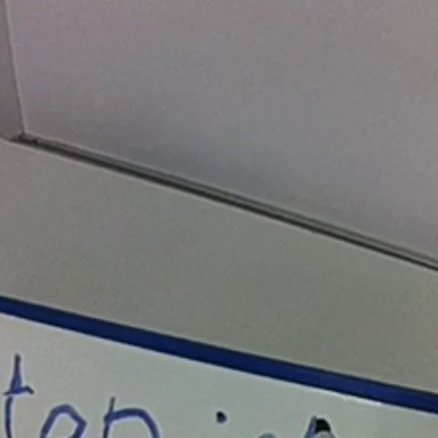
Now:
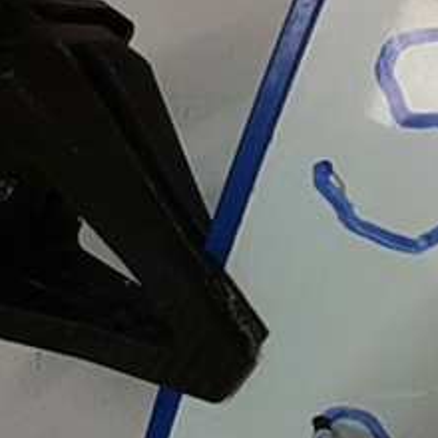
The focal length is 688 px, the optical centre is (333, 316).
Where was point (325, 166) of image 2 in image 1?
out of view
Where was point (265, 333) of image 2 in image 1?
out of view
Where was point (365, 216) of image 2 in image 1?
out of view
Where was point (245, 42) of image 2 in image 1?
hidden
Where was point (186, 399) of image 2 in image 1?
out of view
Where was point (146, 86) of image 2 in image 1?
out of view
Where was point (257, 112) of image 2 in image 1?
out of view
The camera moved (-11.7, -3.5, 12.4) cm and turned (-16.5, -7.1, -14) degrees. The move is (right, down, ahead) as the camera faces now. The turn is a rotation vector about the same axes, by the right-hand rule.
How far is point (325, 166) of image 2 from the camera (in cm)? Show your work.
Same point in image 1: out of view, so can't triangulate
Depth by eye ≈ 12.1 cm
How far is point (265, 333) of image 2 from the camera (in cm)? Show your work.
Same point in image 1: out of view, so can't triangulate
Depth by eye ≈ 13.5 cm
